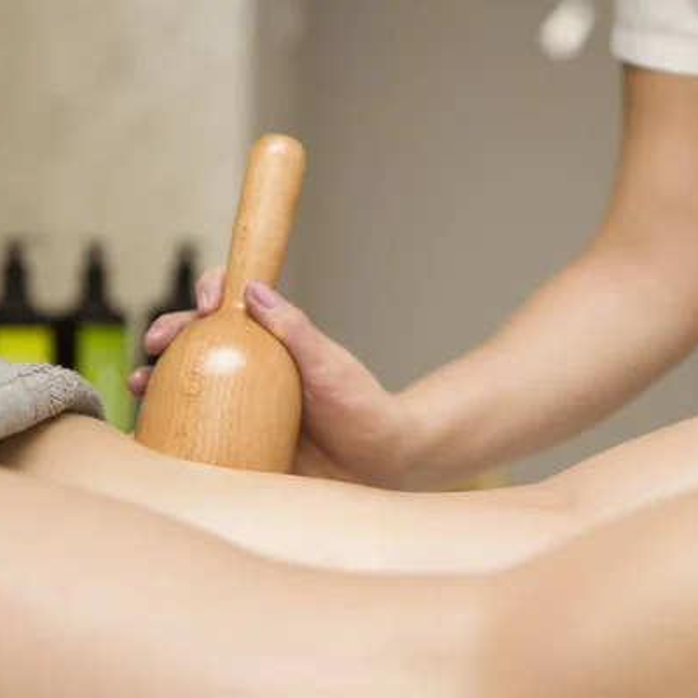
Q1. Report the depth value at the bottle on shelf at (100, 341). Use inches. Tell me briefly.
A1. Measured from the camera, the bottle on shelf at (100, 341) is 81.6 inches away.

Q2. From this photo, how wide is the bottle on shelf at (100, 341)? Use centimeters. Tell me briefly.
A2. Width-wise, the bottle on shelf at (100, 341) comes in at 6.9 centimeters.

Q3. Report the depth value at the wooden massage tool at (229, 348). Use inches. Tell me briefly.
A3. The camera sees the wooden massage tool at (229, 348) at a depth of 46.2 inches.

